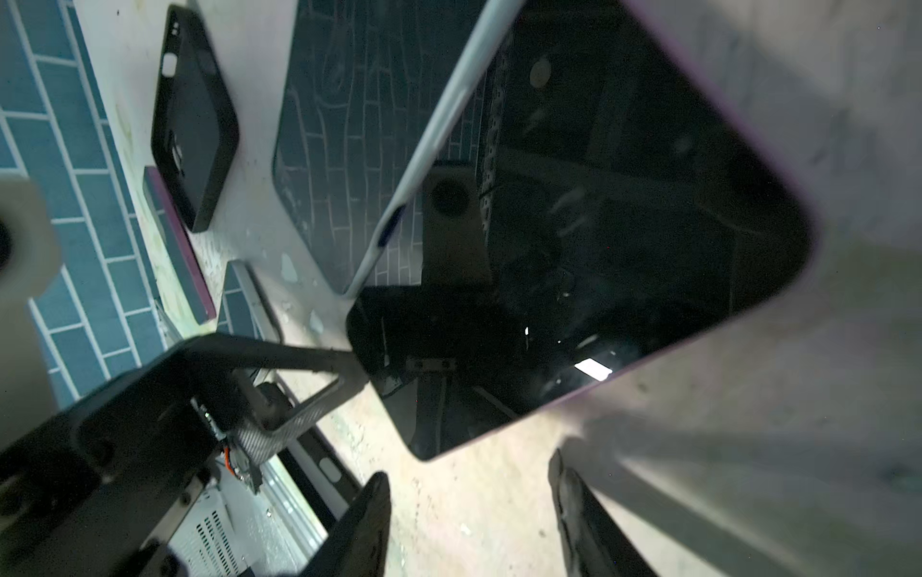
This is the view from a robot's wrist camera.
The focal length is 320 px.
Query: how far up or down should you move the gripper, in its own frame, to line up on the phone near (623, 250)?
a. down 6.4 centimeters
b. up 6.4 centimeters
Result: b
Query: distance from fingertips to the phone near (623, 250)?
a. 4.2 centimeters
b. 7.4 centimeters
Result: b
